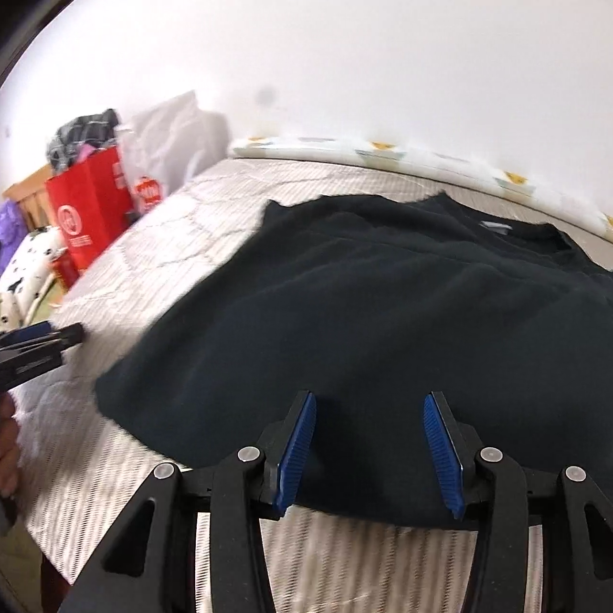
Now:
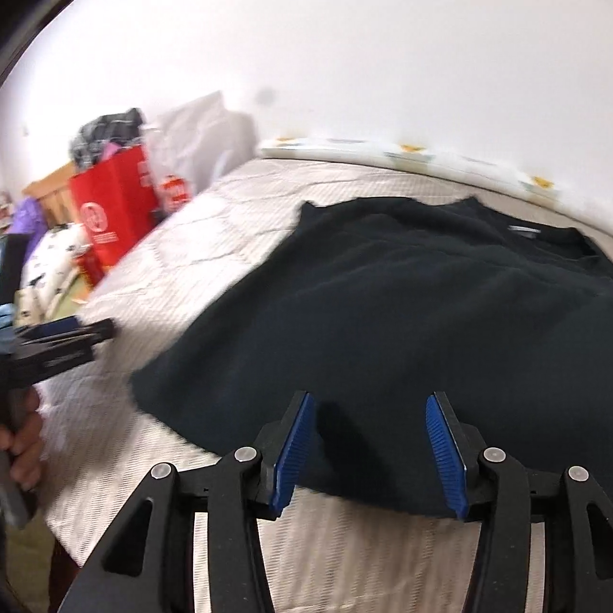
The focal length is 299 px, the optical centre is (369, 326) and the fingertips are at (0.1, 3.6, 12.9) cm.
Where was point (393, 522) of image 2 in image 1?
[351, 529]
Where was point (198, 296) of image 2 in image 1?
[164, 298]
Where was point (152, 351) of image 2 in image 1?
[119, 355]
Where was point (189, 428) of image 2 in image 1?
[148, 434]
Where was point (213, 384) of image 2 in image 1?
[170, 386]
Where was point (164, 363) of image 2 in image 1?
[128, 366]
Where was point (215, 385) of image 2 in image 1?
[171, 387]
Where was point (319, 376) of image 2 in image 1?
[281, 375]
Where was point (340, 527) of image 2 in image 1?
[300, 534]
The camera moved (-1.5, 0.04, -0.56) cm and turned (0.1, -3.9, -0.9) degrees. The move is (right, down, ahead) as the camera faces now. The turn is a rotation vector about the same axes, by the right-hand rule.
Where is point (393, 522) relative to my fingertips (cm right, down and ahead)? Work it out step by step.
Match in image 1: (351, 529)
Lens distortion: too large to triangulate
Estimated depth ≈ 14.5 cm
Right of the camera ≈ 1.3 cm
Down from the camera ≈ 11.3 cm
From the fingertips = (right, down, depth) - fingertips = (1.3, 11.3, 14.5) - (0.1, 3.6, 12.9) = (1.2, 7.7, 1.6) cm
Between the fingers? no
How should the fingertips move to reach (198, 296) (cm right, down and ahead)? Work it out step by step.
Match in image 1: (164, 298)
Lens distortion: too large to triangulate
Estimated depth ≈ 25.8 cm
Right of the camera ≈ -16.8 cm
Down from the camera ≈ -3.0 cm
From the fingertips = (right, down, depth) - fingertips = (-16.8, -3.0, 25.8) - (0.1, 3.6, 12.9) = (-16.9, -6.6, 12.9) cm
Between the fingers? no
